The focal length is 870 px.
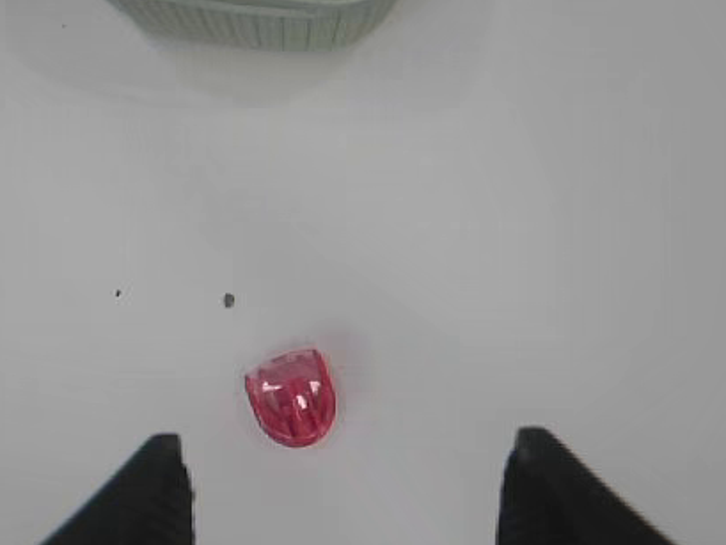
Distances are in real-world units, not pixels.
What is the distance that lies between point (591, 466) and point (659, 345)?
65 millimetres

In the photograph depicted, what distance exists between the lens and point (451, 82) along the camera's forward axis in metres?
0.42

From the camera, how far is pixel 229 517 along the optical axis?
0.39 meters

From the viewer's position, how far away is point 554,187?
16.32 inches

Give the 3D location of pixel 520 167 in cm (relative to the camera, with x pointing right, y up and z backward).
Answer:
(7.5, 5.0, -41.4)

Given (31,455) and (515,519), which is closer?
(515,519)

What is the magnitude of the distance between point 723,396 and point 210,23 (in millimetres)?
285

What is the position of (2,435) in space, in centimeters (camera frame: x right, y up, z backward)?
(-16.0, -7.3, -38.8)

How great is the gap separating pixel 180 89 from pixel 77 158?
0.06m

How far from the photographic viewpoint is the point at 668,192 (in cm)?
41.7

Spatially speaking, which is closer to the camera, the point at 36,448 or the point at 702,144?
the point at 36,448

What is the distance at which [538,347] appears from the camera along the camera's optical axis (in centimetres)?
40.7

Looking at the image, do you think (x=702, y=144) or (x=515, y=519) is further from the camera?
(x=702, y=144)

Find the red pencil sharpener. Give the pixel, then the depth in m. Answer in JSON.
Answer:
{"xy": [295, 400], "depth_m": 0.380}

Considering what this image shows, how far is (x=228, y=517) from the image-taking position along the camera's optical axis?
1.280 feet

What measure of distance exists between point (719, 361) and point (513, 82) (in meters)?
0.16

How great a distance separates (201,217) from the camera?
15.86 inches

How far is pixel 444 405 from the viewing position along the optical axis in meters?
0.40
